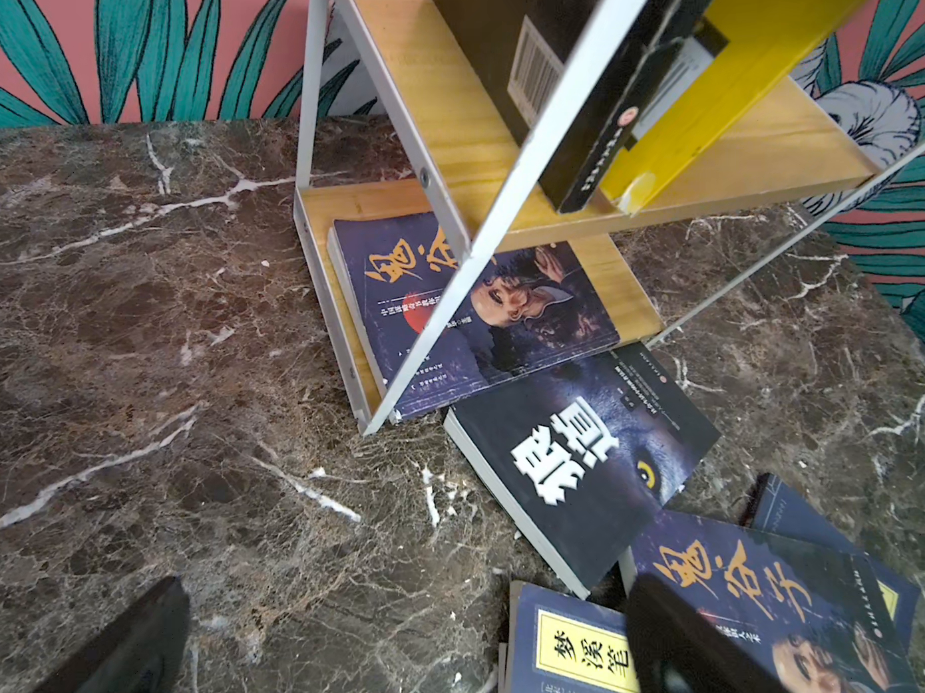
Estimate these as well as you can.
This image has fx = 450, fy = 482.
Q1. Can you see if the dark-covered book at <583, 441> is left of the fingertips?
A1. no

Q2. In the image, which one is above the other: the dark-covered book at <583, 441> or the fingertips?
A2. In the image, the dark-covered book at <583, 441> is above the fingertips.

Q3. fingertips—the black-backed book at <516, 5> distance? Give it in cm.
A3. Approximately 18.6 cm.

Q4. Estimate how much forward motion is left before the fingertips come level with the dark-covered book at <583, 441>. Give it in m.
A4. Close to 0.226 m.

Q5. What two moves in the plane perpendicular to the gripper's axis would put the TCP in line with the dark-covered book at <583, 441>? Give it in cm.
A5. The gripper should go 14.8 cm right and 14.0 cm down.

